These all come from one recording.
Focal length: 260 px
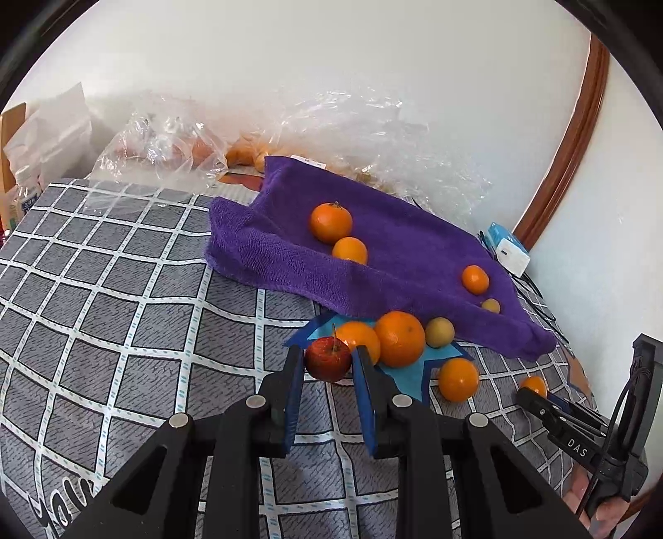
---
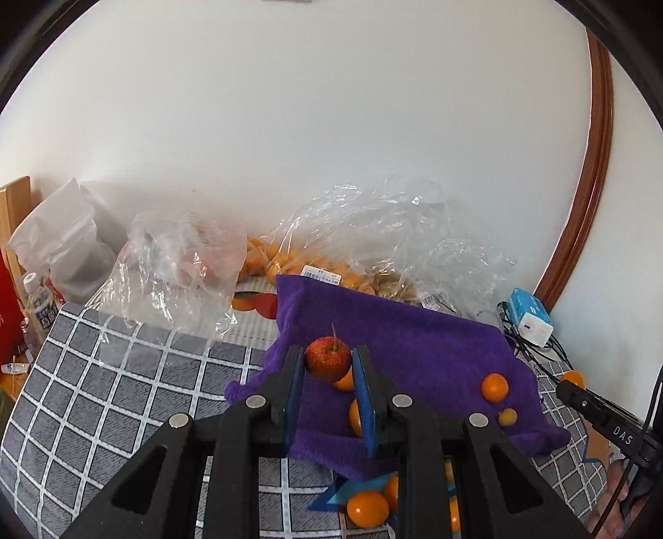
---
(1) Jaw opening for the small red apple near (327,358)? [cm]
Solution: Roughly 2.3 centimetres.
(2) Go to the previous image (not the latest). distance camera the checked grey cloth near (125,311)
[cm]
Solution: 12.4 centimetres.
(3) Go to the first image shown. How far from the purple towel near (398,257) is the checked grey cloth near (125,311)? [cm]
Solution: Straight line: 26.8 centimetres.
